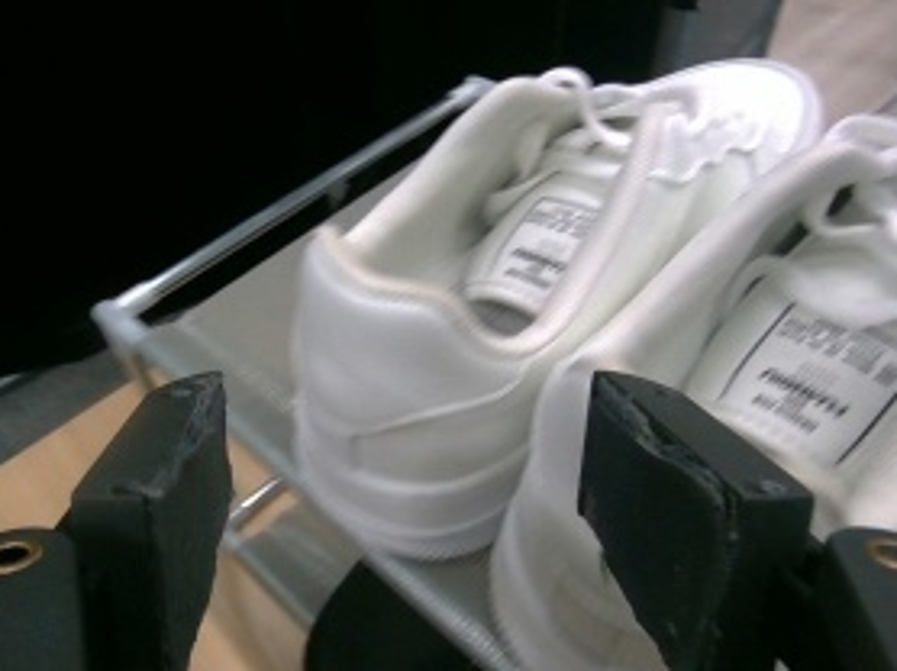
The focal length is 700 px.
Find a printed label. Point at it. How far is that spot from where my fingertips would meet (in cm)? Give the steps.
Where the fingertips would meet: pixel (405, 440), depth ≈ 11.2 cm
Printed label: pixel (821, 379), depth ≈ 18.3 cm
Forward = object depth − fingertip depth = 18.3 − 11.2 = 7.1 cm
Right of the fingertips ≈ 11.6 cm
Down from the fingertips ≈ -1.1 cm
Straight-line distance = √(forward² + right² + down²) = √(7.1² + 11.6² + (-1.1)²) = 13.6 cm
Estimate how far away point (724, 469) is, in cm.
7.4
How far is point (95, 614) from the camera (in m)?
0.073
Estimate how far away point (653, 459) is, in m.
0.083
